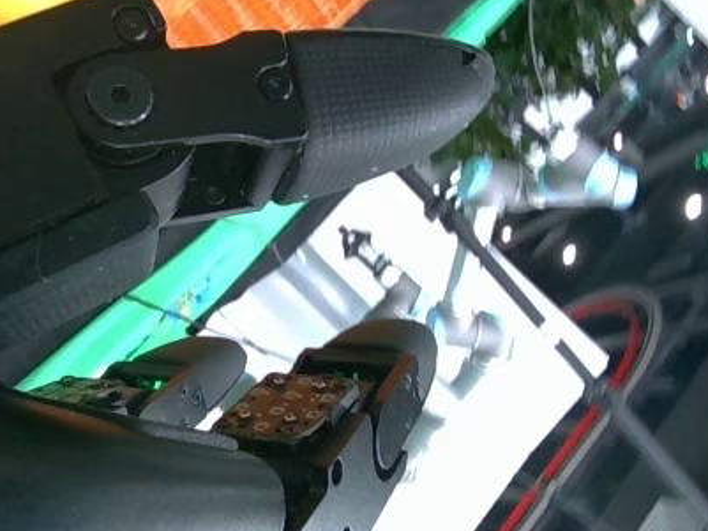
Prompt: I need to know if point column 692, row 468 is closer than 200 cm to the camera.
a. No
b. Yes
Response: a.

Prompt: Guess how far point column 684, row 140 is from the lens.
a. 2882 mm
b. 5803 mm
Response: b.

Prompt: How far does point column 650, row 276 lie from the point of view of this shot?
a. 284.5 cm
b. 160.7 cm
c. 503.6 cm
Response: c.

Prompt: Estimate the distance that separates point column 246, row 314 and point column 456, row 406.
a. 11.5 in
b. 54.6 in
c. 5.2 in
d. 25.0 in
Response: d.

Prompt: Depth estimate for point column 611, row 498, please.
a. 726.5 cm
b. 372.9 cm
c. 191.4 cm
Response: b.

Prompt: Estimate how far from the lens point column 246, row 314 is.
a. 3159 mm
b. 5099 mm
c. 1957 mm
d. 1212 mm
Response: c.

